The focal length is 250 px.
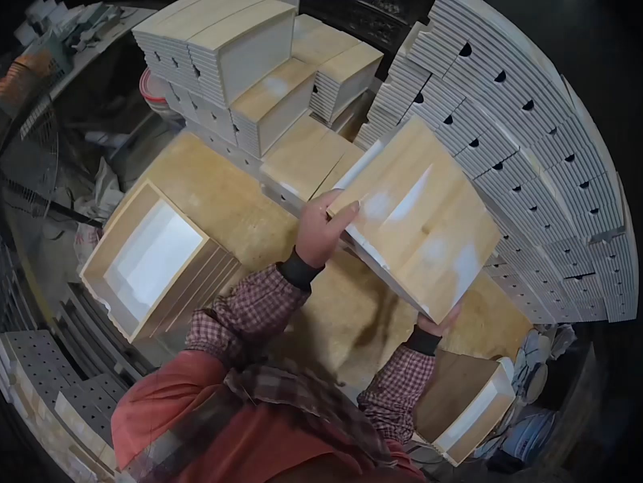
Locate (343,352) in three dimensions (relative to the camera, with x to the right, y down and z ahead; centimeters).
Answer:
(5.9, 28.0, 58.2)

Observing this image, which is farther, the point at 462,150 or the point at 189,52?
the point at 462,150

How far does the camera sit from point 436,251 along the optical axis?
1.063 ft

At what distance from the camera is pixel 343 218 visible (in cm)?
27.7

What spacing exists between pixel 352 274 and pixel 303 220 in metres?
0.363

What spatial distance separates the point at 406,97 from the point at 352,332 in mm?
537

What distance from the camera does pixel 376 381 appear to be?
376 millimetres

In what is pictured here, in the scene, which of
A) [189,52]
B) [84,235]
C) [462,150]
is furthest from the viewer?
[84,235]

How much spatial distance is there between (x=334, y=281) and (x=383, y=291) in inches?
5.31

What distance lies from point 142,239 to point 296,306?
267 millimetres

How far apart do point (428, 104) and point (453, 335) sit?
0.637 metres

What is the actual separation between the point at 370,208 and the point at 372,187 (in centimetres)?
2.6

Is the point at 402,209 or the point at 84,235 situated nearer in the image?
the point at 402,209

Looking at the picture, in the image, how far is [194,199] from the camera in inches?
22.81

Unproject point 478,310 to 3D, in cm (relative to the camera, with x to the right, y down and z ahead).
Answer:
(49.4, 21.7, 63.9)

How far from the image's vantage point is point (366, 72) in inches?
18.77

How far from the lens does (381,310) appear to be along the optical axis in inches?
24.49

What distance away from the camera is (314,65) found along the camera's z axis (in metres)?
0.415

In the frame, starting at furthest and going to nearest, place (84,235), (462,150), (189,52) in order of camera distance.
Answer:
(84,235) → (462,150) → (189,52)

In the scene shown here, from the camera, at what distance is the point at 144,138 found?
45.76 inches

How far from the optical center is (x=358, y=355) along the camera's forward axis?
1.924ft

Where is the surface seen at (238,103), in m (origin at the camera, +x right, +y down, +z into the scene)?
(-0.142, -0.244, 0.371)
